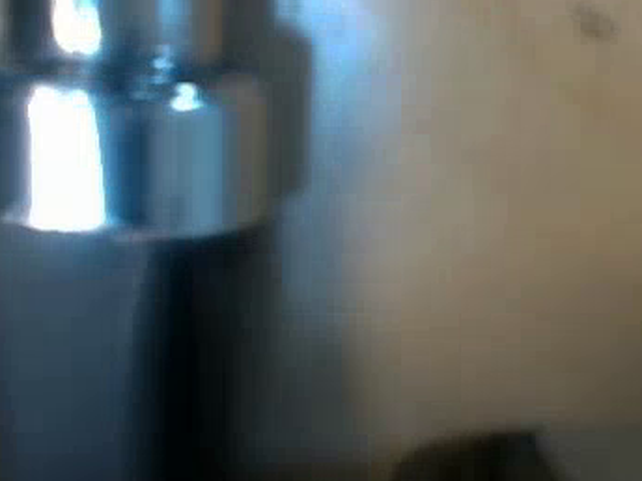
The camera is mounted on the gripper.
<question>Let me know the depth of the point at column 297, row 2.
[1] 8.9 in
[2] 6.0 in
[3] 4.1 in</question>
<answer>[3]</answer>
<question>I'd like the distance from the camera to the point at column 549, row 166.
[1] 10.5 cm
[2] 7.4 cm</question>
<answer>[1]</answer>
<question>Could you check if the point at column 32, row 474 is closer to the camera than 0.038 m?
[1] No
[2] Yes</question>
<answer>[1]</answer>
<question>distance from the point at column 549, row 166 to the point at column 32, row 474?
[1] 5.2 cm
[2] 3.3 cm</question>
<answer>[1]</answer>
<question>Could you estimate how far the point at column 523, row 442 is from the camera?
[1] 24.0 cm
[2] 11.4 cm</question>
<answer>[2]</answer>
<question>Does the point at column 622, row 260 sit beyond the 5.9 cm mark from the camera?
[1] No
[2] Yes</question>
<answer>[2]</answer>
